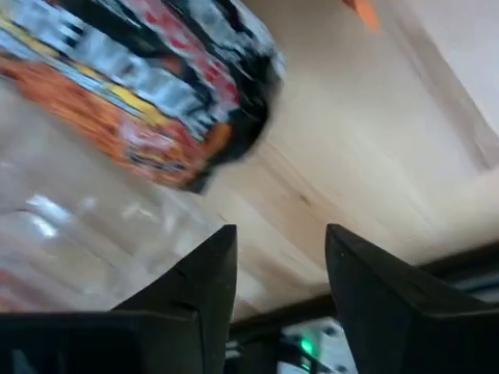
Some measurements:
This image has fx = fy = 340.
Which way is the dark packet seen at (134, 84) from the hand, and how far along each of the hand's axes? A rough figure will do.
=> Expressed in the hand's own frame, the displacement to the dark packet seen at (134, 84) is 0.06 metres to the left, 0.05 metres up and 0.05 metres forward.
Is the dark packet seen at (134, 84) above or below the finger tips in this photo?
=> The dark packet seen at (134, 84) appears above the finger tips in the photo.
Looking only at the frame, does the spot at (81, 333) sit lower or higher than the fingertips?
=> In the frame, the spot at (81, 333) appears lower than the fingertips.
